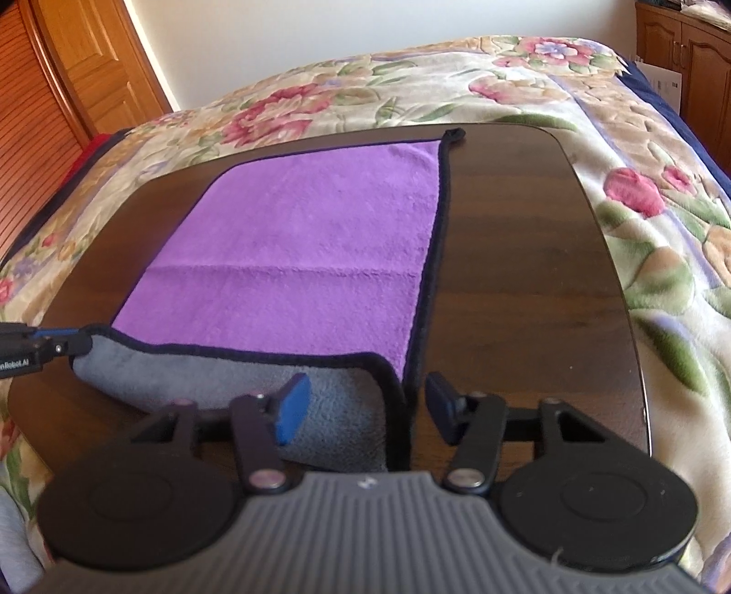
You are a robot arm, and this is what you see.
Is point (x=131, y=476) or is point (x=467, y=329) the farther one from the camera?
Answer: point (x=467, y=329)
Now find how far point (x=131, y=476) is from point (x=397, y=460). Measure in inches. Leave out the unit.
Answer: 3.8
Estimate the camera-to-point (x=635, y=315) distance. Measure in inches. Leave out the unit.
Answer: 6.4
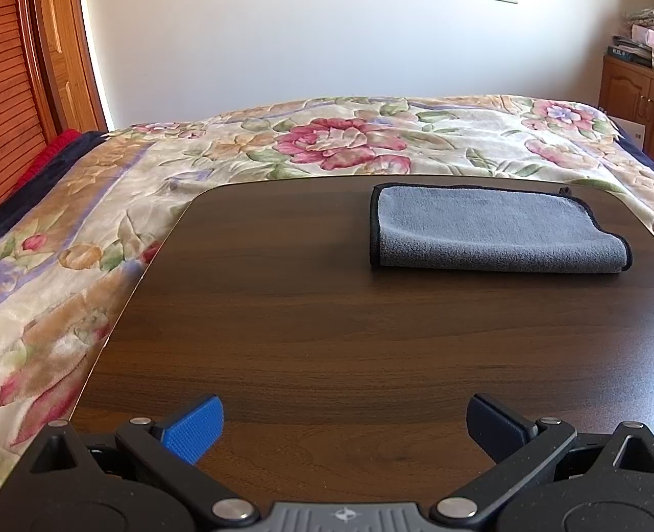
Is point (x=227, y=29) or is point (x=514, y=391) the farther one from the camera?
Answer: point (x=227, y=29)
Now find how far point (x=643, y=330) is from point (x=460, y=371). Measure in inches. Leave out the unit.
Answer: 8.1
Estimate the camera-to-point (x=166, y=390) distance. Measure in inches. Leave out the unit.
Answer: 10.6
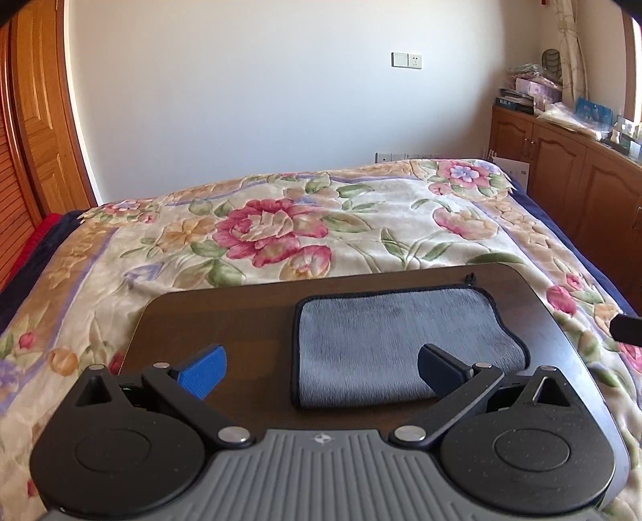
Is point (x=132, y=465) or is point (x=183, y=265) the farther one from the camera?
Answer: point (x=183, y=265)
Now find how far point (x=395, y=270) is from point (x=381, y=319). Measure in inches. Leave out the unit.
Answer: 5.5
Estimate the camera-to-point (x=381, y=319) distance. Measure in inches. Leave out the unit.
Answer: 15.5
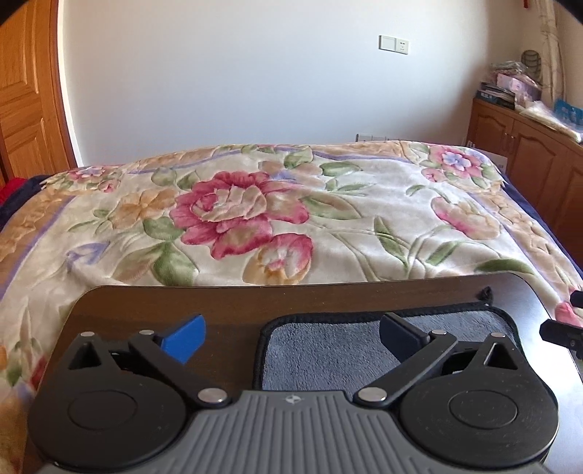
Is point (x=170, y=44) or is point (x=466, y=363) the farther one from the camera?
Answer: point (x=170, y=44)
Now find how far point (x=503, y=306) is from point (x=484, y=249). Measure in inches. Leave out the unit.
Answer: 5.1
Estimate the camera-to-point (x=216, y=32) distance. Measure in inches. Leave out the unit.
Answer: 38.4
